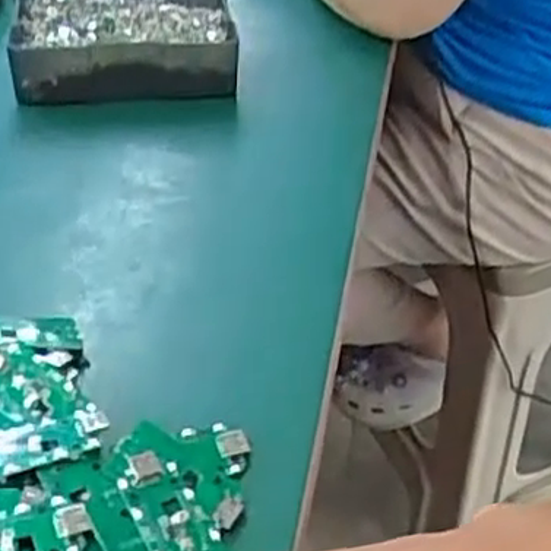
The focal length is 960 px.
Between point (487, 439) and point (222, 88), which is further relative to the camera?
point (487, 439)

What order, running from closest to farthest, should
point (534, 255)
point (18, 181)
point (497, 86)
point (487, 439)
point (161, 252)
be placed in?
point (161, 252) → point (18, 181) → point (497, 86) → point (534, 255) → point (487, 439)

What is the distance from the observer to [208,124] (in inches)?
27.20

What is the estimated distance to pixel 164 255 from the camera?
56.8 cm

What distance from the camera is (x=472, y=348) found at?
1076mm

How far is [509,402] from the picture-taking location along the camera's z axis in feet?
3.359

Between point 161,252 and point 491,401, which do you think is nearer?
point 161,252

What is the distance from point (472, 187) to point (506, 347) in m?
0.193

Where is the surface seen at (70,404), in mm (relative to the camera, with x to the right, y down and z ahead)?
(-100, 63, 474)

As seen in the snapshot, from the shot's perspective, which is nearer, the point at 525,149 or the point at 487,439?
the point at 525,149

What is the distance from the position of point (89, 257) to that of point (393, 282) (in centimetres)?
51.8

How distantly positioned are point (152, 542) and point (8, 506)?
0.064m

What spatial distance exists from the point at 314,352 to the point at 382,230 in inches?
9.01

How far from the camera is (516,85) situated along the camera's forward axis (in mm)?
843

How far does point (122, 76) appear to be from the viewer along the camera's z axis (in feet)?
2.224

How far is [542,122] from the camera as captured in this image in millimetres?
865

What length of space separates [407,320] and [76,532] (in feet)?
2.353

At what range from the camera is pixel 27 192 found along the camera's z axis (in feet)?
2.037

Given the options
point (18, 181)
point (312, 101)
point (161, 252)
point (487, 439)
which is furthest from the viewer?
point (487, 439)

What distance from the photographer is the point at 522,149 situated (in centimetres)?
86.8

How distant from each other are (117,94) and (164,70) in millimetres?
42

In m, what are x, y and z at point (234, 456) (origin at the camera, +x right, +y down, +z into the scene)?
(-0.019, 0.086, 0.457)

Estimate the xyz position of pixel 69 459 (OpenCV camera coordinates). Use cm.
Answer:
(-9.3, 8.3, 43.7)
